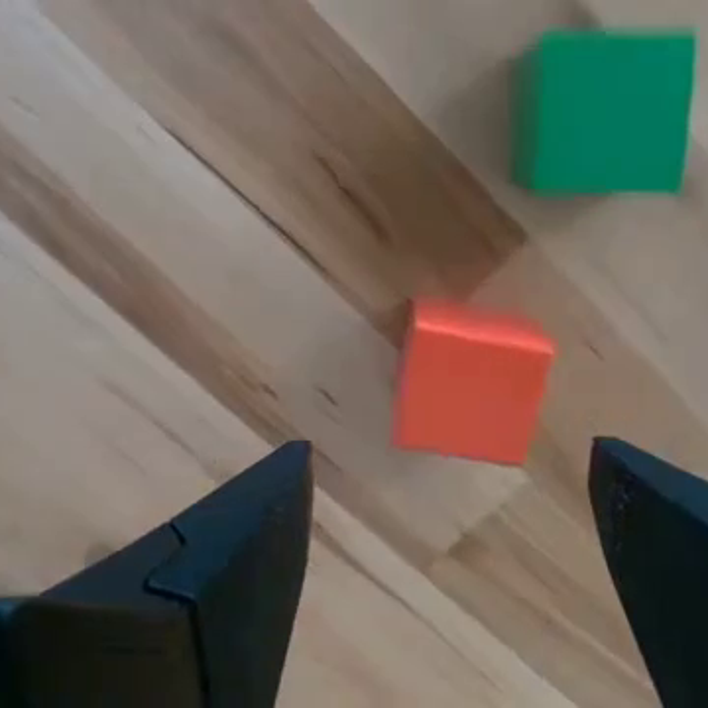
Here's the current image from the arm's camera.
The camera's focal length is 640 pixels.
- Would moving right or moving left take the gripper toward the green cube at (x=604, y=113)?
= right
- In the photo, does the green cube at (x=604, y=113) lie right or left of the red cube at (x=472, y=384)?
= right
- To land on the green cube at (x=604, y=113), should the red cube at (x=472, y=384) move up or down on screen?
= up
